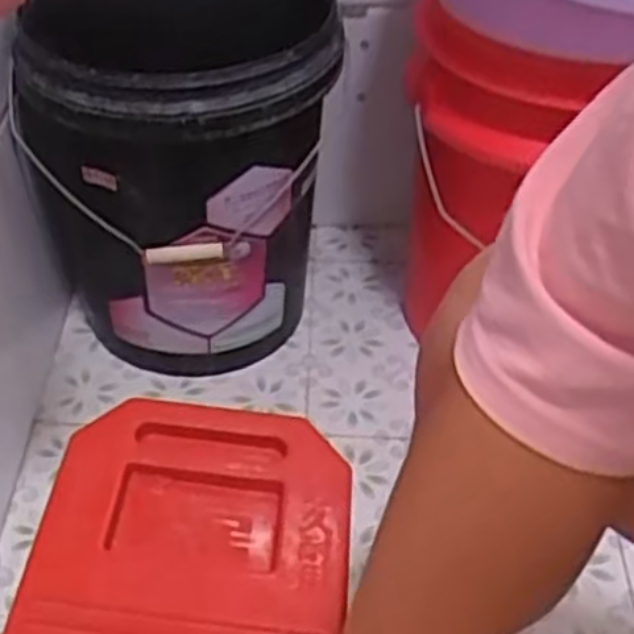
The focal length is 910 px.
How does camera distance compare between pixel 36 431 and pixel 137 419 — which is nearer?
pixel 137 419

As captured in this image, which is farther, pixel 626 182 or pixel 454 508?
pixel 454 508

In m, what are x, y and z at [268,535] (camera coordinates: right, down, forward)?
(-0.031, 0.142, 0.585)

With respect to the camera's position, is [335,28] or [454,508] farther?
[335,28]

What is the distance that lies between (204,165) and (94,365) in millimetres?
347

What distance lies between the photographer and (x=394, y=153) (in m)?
1.27

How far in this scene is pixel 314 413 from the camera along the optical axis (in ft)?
3.40

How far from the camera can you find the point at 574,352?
31.6cm

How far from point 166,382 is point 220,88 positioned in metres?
0.38

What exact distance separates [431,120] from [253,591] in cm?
53.2

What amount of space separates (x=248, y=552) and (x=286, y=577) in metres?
0.03

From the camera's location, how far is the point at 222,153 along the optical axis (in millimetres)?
855

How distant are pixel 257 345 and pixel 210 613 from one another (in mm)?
561

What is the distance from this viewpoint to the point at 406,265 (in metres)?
1.25

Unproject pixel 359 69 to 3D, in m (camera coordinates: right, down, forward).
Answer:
(0.046, -0.292, 1.145)

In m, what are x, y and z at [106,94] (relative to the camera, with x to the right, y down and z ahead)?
(-0.187, -0.195, 0.818)

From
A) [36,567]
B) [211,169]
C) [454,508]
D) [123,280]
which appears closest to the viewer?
[454,508]

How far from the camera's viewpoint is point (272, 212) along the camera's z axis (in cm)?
95.1

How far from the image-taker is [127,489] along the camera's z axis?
60.1cm

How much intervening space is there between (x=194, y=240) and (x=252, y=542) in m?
0.42

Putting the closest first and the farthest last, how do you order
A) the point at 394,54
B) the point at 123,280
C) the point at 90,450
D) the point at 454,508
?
the point at 454,508, the point at 90,450, the point at 123,280, the point at 394,54

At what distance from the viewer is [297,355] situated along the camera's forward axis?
1111mm

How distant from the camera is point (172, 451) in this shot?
0.63 meters
